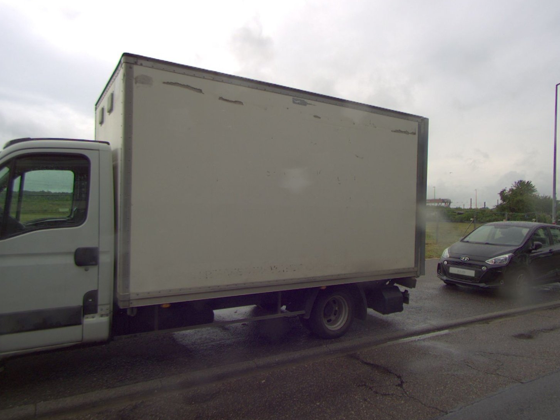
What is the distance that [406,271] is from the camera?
18.2 feet

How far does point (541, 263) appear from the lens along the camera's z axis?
8350 millimetres

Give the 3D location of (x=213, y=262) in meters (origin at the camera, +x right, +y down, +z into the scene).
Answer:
(-0.69, 0.52, 3.87)

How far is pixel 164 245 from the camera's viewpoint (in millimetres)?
3593

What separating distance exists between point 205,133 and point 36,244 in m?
1.78

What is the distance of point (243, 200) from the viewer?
4.03m

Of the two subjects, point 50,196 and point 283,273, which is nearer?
point 50,196

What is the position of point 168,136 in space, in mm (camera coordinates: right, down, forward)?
(-1072, -672, 3592)

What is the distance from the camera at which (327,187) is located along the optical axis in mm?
4656

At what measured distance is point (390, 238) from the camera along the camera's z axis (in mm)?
5314

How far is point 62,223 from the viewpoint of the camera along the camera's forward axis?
3291 mm

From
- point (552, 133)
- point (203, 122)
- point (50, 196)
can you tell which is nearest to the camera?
point (50, 196)

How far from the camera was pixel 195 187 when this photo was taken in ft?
12.3

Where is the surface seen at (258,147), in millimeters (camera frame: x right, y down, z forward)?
(-229, -657, 4114)

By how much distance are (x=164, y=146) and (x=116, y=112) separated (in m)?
0.50

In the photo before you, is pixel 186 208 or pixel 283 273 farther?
pixel 283 273

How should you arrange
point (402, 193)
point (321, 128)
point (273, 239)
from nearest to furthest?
1. point (273, 239)
2. point (321, 128)
3. point (402, 193)

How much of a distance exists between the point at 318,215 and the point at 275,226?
24.6 inches

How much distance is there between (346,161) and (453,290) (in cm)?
490

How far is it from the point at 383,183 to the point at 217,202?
2.44 m

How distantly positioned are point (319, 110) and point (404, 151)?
1568mm

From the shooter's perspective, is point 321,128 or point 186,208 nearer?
point 186,208

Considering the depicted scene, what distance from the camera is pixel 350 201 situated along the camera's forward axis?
16.0 feet
